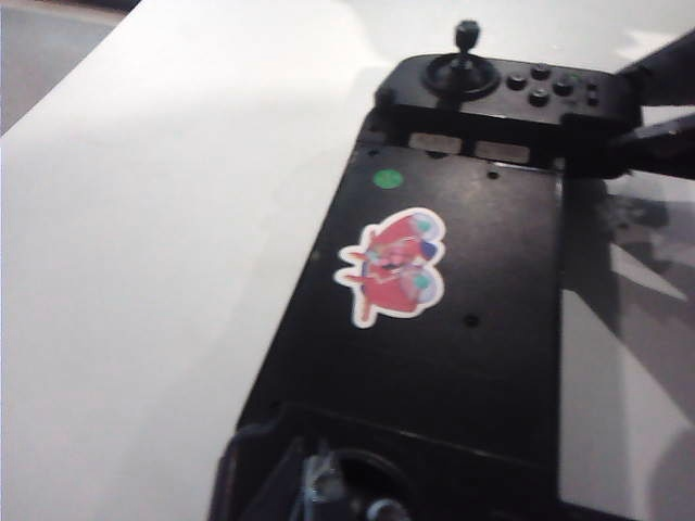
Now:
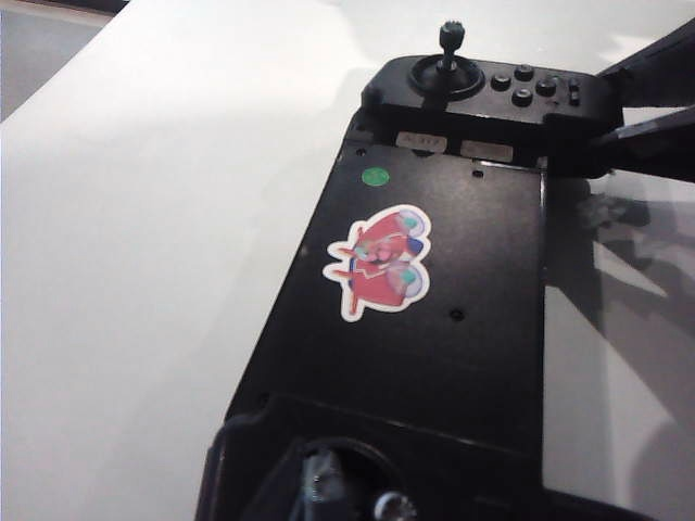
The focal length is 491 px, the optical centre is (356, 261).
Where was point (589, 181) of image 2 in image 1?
[606, 182]
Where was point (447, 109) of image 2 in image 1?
[462, 109]
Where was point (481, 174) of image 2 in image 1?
[496, 175]
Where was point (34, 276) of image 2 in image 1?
[46, 278]
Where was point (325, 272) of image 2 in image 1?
[337, 277]
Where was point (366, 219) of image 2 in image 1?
[379, 223]
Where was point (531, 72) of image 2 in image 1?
[548, 71]
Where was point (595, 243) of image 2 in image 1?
[613, 246]
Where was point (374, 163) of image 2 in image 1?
[386, 165]
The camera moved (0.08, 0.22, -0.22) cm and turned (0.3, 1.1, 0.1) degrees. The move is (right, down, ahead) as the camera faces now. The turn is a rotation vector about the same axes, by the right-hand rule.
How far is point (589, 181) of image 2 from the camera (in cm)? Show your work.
Same point in image 1: (606, 182)
Lens distortion: small
Without the rotation = (606, 182) rotated by (-0.3, -1.1, -0.1) degrees = (594, 185)
Parallax in x = 594 − 589 = 5 px, too small to triangulate
Estimated depth ≈ 23.9 cm
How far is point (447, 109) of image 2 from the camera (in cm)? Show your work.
Same point in image 1: (462, 109)
Lens distortion: small
Without the rotation = (462, 109) rotated by (-0.3, -1.1, -0.1) degrees = (452, 112)
Parallax in x = 452 − 447 = 5 px, too small to triangulate
Estimated depth ≈ 20.0 cm
